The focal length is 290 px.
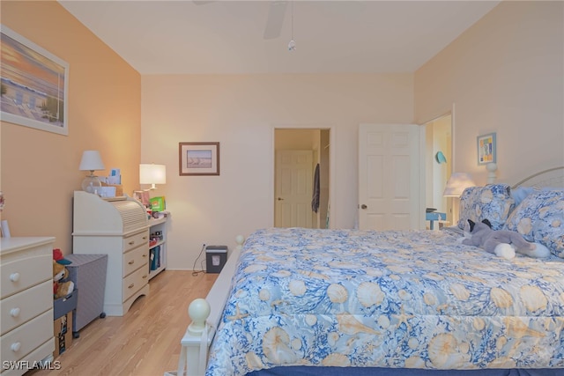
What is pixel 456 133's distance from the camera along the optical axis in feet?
10.3

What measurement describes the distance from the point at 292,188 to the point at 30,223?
4.52 m

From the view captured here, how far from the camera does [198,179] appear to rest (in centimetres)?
411

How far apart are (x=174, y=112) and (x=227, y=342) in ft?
12.0

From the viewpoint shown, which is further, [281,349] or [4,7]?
[4,7]

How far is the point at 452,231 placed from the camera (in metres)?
2.42

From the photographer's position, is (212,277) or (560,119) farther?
(212,277)

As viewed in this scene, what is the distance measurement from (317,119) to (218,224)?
6.63 ft

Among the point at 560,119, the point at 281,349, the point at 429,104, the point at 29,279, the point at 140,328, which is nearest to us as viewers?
the point at 281,349

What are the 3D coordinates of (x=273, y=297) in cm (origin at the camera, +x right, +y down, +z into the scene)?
(-3, 44, 117)

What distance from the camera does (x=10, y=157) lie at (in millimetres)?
2045

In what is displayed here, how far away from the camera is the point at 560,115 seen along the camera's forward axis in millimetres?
2008

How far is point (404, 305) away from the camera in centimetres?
116

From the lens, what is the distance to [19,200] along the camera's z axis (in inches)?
84.3

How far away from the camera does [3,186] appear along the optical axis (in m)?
2.00

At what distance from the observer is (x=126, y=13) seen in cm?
266

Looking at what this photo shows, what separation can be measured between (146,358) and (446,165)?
519 cm

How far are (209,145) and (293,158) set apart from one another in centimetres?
250

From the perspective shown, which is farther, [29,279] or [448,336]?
[29,279]

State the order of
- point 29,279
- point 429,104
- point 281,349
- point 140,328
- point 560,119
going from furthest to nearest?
point 429,104 → point 140,328 → point 560,119 → point 29,279 → point 281,349

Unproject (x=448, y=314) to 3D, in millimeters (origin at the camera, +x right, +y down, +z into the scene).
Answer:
(662, 503, 1159)

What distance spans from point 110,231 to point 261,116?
236 cm

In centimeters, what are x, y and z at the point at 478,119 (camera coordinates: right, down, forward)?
(188, -66, 279)
